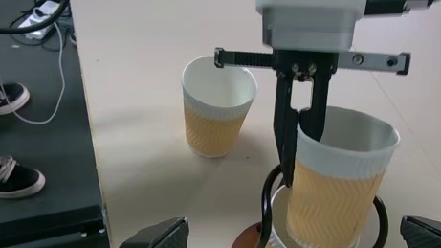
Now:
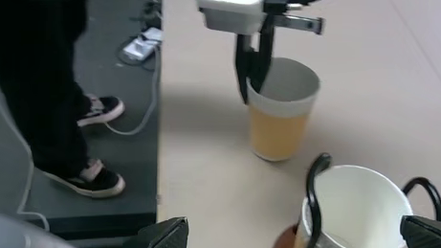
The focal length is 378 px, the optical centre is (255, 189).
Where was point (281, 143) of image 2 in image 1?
[221, 137]
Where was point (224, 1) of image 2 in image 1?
moved
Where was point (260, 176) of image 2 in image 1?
[203, 172]
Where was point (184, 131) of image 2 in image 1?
[117, 134]
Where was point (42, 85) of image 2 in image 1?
out of view
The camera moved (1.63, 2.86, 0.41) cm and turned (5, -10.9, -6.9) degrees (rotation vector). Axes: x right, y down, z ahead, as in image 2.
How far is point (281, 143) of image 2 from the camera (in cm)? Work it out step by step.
Same point in image 1: (221, 137)
Lens distortion: small
Without the rotation = (221, 137) rotated by (-5, 10.9, 6.9) degrees = (297, 171)
Shift in y = 171 − 143 = 28 px
Pixels from centre = 171 − 189 = -18 px
Depth = (focal length × move down − pixels from centre × move ahead) / shift = (378 × 2.86 − (-18) × 0.41) / 28 = (1081.08 − (-7.38)) / 28 = 1088.46 / 28 = 38.9 cm
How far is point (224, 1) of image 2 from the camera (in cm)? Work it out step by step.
Same point in image 1: it moved, so can't triangulate
Estimated depth ≈ 25.1 cm
